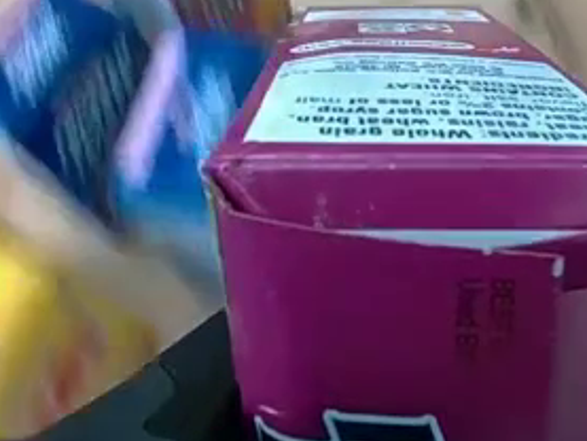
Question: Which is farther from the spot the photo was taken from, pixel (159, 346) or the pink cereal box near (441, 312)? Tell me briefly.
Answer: Of pixel (159, 346) and the pink cereal box near (441, 312), the camera is farther from pixel (159, 346).

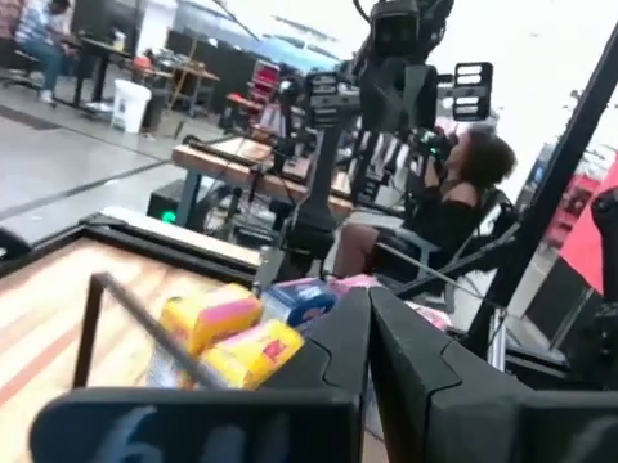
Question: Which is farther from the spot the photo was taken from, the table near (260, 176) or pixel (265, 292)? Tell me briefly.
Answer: Of the table near (260, 176) and pixel (265, 292), the camera is farther from the table near (260, 176).

